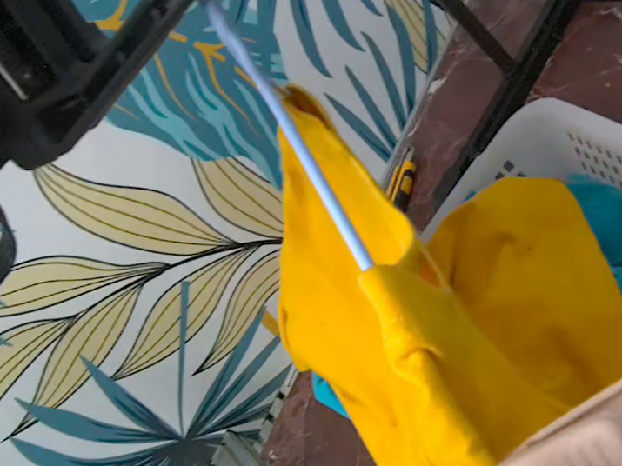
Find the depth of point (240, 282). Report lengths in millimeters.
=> It's roughly 802 mm from the lens.
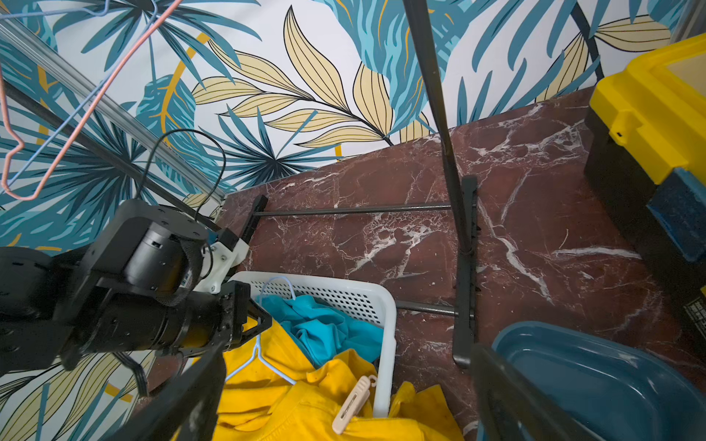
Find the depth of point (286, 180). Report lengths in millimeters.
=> It's roughly 785 mm from the lens.
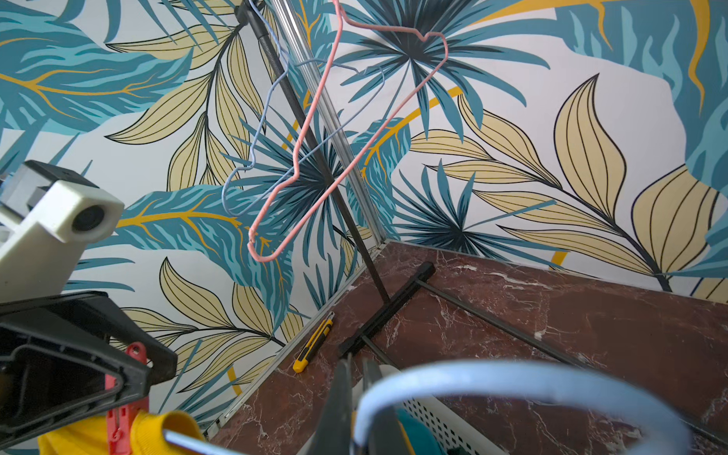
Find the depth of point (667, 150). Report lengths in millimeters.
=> It's roughly 378 mm from the lens.
